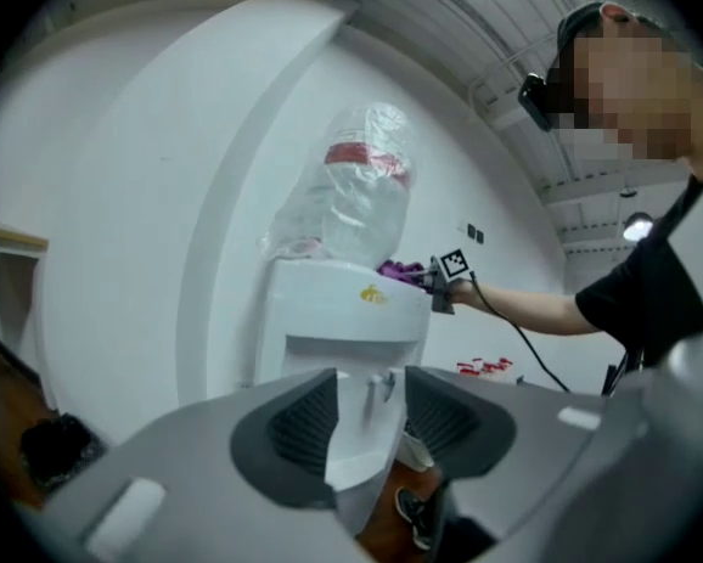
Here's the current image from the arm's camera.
[request] For point (336, 174) and the dispenser at (347, 324), whose distance to the camera is larger? If something is missing from the image, reply null.
[reply] Point (336, 174).
[request] Report the depth value at point (375, 236). Measure in cm.
[reply] Around 33.2cm.
[request] Taking point (474, 310) as the reference, how far behind it is point (504, 246) in depth in cm?
[reply] Around 21.8cm.
